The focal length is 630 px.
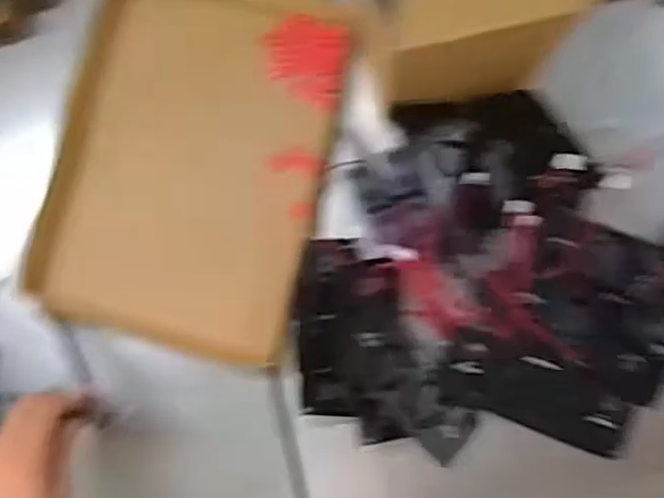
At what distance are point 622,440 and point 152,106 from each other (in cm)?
44.8

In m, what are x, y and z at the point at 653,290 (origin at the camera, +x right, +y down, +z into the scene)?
(0.229, 0.030, 0.492)

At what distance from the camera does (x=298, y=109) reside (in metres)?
0.558

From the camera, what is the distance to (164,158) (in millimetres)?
528

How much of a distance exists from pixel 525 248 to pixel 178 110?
0.305 meters

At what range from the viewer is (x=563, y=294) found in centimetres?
49.9

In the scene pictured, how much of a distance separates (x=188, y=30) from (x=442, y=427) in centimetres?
39.3

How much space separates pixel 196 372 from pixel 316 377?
0.104 meters

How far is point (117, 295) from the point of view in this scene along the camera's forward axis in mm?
520

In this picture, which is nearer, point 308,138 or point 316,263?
point 316,263

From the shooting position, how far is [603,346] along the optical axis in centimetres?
49.8

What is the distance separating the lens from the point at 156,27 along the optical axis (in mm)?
521

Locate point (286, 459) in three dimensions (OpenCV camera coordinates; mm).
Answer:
(-40, 175, 526)

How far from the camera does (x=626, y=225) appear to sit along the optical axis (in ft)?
1.692

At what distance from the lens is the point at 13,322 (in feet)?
1.856

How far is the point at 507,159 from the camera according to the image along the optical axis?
51.4 centimetres

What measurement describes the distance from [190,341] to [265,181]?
157 millimetres

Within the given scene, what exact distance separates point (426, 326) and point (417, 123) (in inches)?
6.53

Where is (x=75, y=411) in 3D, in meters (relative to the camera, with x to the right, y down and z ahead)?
(-0.196, 0.124, 0.459)

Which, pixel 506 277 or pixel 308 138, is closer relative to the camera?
pixel 506 277
